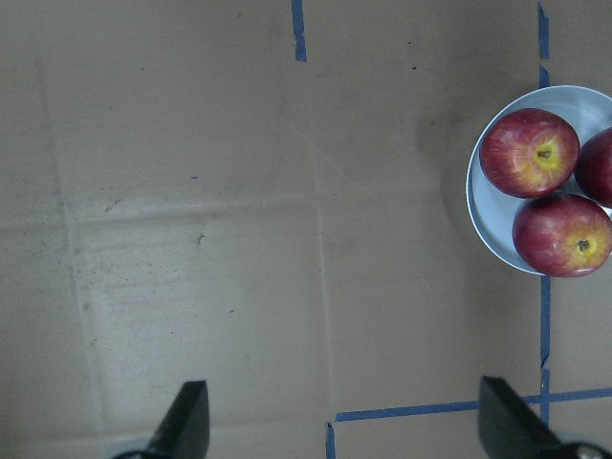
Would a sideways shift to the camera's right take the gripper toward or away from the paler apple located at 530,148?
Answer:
toward
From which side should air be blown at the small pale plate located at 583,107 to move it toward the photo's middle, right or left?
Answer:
right
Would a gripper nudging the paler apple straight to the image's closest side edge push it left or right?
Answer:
right
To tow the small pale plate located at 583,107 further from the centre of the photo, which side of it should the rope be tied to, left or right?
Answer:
right
